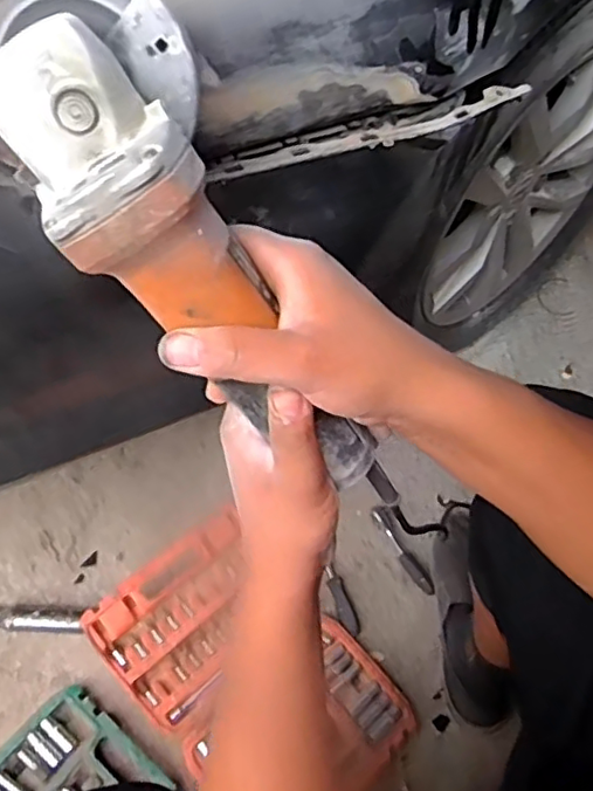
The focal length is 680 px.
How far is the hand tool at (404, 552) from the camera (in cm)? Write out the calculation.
Edge pixels: (377, 505), (430, 595)
Actual size parallel to the image plane ≈ 15.4 cm
Apparent size = √((430 − 377)² + (595 − 505)²) = 104 px
Distance = focal length × actual size ÷ apparent size = 680 × 15.4 ÷ 104 = 100.7 cm
